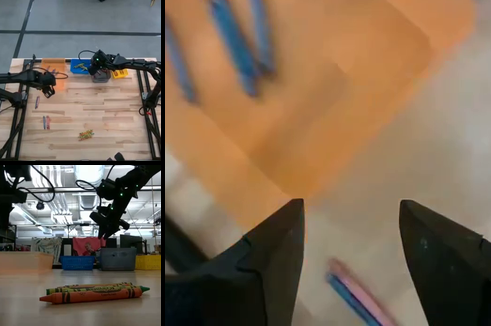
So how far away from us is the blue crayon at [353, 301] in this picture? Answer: 0.250m
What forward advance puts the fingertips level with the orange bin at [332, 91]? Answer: 0.147m
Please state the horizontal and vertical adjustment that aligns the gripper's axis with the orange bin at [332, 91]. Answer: left 0.005m / up 0.024m
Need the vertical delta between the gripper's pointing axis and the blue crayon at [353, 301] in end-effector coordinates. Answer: down 0.140m
